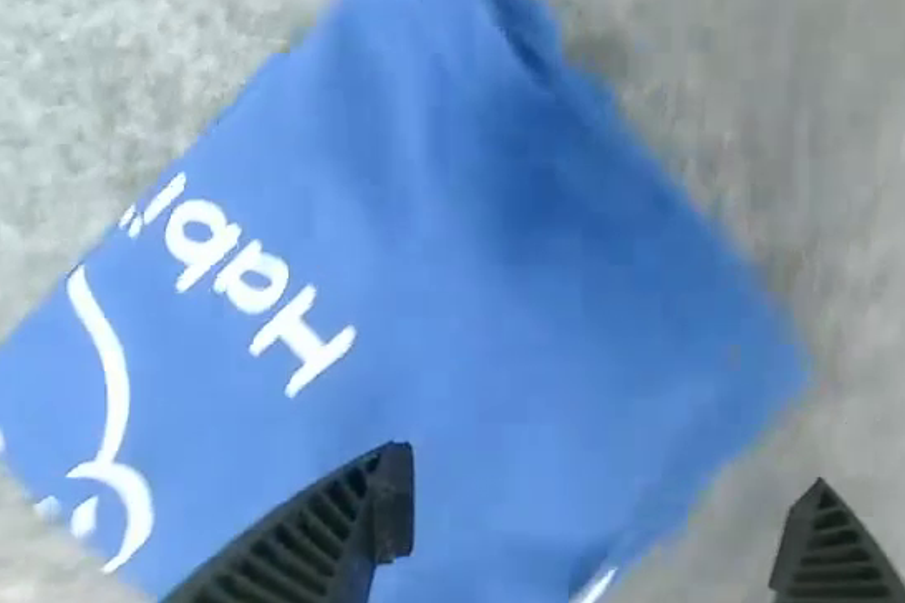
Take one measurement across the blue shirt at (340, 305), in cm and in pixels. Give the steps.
Physical span ≈ 15.7 cm
Opposite edges: (184, 155), (616, 571)
Span in the image = √((616 − 184)² + (571 − 155)²) = 600 px
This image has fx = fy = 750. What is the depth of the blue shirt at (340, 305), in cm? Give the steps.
Depth = focal length × physical span ÷ span in the image = 750 × 15.7 ÷ 600 = 19.6 cm
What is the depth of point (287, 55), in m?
0.183
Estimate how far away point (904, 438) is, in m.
0.193
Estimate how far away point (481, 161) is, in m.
0.185
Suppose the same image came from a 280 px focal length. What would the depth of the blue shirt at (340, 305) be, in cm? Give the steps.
Depth = focal length × physical span ÷ span in the image = 280 × 15.7 ÷ 600 = 7.3 cm
